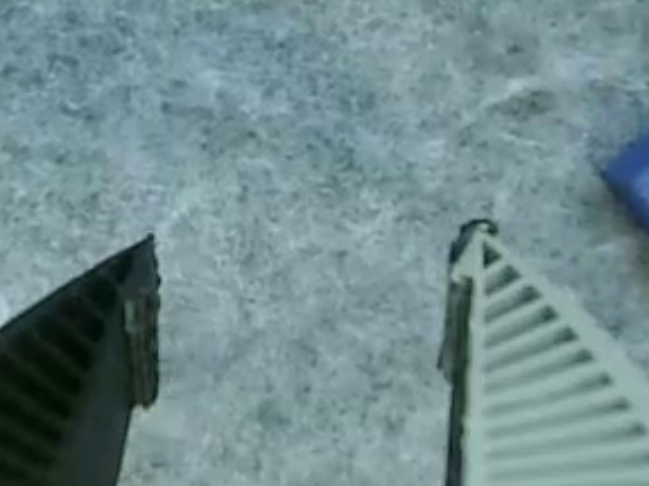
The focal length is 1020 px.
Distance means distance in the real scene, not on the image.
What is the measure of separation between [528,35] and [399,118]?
0.020m

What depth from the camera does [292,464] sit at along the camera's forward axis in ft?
0.508

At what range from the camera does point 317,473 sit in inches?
6.12

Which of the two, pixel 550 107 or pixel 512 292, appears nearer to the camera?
pixel 512 292

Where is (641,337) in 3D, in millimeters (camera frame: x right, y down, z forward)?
(44, 13, 153)

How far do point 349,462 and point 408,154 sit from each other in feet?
0.152

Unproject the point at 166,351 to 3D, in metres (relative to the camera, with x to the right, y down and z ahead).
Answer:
(-0.023, 0.016, 0.149)

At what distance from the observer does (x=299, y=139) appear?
141 mm

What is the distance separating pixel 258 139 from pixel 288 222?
13 millimetres

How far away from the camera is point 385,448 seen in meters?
0.155

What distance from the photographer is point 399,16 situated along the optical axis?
13.7cm

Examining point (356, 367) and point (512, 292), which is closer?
point (512, 292)

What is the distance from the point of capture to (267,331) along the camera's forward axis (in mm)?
149

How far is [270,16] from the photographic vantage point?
13.6 cm

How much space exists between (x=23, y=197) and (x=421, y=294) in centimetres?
5.8

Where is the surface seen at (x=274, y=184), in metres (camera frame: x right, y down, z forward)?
(-0.007, -0.008, 0.142)

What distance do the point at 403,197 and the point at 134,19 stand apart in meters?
0.045

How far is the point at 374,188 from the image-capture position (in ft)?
0.471

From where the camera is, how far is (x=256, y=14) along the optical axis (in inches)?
5.33

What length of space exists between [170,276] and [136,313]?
0.028 m

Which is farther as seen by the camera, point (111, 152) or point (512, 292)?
point (111, 152)
